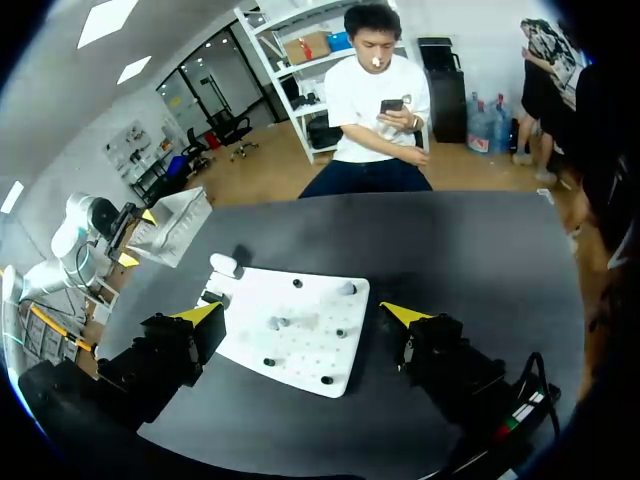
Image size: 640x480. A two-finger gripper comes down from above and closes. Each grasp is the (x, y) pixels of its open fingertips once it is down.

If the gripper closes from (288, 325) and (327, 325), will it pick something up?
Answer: No

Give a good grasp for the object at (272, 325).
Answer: [[264, 325], [298, 329]]

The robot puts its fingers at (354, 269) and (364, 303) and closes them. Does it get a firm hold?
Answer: No

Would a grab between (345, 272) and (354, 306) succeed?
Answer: Yes

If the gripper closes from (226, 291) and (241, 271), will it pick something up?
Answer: No

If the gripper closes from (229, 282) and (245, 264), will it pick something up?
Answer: Yes

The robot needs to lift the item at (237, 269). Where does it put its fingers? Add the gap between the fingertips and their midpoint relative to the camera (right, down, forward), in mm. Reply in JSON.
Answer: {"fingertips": [[227, 289], [232, 253]], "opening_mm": 83, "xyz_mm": [-143, 68, 366]}

